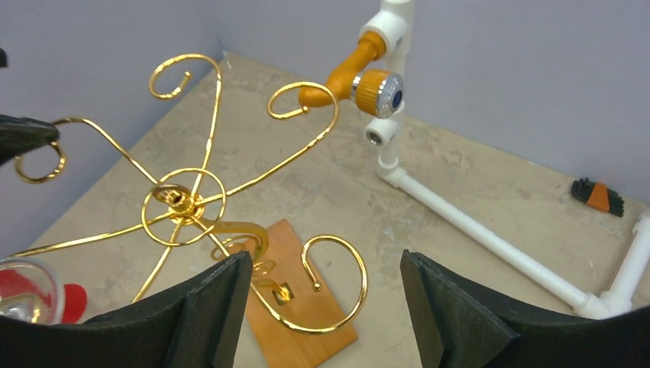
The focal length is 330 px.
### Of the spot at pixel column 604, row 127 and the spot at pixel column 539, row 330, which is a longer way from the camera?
the spot at pixel column 604, row 127

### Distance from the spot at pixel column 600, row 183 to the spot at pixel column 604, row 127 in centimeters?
11.7 cm

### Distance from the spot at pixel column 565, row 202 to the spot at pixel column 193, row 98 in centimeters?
74.4 cm

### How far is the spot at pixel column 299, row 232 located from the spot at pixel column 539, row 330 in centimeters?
49.5 cm

